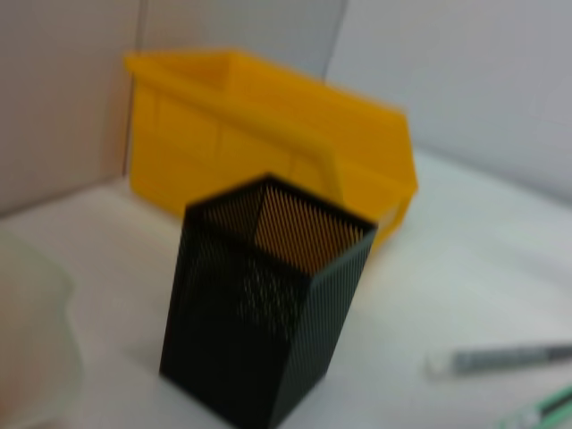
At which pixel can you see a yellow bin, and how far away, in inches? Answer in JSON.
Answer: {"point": [268, 125], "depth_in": 14.7}
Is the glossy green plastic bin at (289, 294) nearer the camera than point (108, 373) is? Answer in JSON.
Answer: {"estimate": null}
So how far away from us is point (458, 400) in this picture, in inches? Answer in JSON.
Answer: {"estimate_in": 13.7}
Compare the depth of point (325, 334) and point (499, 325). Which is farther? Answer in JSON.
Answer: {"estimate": "point (499, 325)"}
